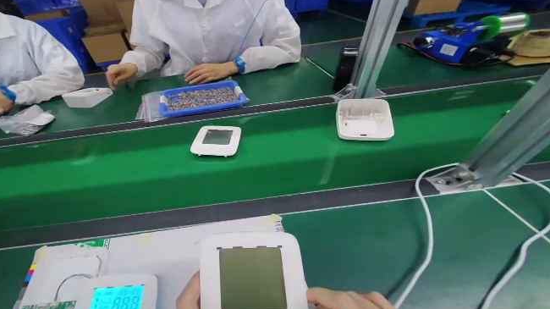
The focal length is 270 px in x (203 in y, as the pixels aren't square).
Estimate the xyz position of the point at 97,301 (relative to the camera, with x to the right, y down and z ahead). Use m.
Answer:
(-0.205, 0.228, 0.283)

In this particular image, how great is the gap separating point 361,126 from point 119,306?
0.563 metres

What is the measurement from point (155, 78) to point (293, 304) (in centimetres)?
107.9

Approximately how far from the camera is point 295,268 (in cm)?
25.9

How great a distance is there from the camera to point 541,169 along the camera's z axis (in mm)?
544

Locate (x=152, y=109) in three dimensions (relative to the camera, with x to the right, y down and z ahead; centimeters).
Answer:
(-31.4, -15.4, 65.0)

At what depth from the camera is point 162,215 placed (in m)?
0.387

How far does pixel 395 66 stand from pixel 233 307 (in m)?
1.055

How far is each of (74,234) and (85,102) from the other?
568mm

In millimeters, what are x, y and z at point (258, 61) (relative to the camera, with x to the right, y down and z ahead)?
(-54, -380, 834)

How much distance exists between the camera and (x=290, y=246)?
0.267 meters

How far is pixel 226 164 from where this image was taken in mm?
513

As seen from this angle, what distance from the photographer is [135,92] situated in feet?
2.978

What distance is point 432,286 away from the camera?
0.355 metres

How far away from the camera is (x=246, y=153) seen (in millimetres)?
538

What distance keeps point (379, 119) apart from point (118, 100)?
0.786 metres

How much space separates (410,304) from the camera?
1.104 ft
